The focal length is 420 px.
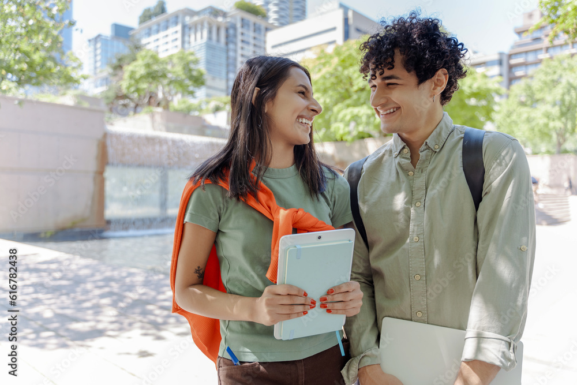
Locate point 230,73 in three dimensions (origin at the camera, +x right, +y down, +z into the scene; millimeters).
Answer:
(-9454, -19473, 68312)

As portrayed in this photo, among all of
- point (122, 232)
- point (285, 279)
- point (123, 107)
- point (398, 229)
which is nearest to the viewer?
point (285, 279)

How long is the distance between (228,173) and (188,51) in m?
28.0

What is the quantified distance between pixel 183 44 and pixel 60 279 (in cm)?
6782

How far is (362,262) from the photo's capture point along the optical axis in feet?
5.15

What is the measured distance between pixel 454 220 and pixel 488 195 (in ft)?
0.43

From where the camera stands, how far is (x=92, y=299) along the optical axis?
5090 millimetres

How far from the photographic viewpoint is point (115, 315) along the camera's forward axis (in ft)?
14.8

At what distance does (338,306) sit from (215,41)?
6961 centimetres

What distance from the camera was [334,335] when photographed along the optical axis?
1.49 m

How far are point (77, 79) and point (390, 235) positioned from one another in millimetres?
12965

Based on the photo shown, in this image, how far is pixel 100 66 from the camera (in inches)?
2432

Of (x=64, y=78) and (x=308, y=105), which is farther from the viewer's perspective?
(x=64, y=78)

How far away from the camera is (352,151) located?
17.0 meters

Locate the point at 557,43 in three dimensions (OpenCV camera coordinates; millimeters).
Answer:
(32472, -18067, 50656)

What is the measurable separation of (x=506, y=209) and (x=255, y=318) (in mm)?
819

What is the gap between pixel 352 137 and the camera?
52.4 ft

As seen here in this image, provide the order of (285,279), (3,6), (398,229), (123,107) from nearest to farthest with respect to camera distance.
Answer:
(285,279) < (398,229) < (3,6) < (123,107)

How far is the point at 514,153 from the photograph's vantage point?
131 cm

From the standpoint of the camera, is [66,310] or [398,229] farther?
[66,310]

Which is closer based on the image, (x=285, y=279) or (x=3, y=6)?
(x=285, y=279)

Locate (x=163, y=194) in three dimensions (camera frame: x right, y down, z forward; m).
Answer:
(-4.94, 0.09, 16.48)

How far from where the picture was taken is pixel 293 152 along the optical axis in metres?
1.61
